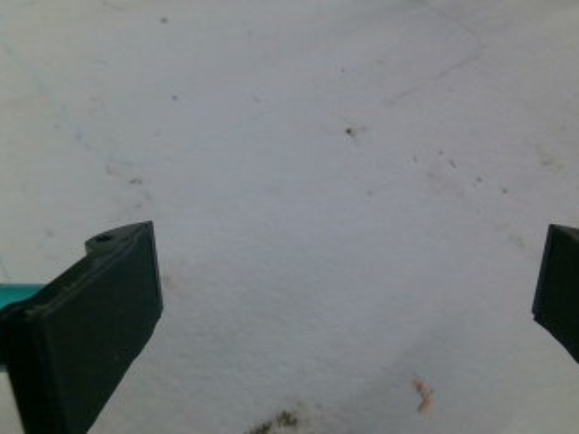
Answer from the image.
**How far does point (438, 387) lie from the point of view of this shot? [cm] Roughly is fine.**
Somewhere near 14 cm.

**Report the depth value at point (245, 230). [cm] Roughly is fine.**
About 18 cm.

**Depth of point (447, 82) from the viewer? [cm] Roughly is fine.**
About 26 cm.

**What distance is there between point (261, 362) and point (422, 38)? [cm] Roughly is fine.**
They're about 26 cm apart.

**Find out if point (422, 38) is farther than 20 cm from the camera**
Yes.

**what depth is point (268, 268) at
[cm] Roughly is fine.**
17 cm or so.

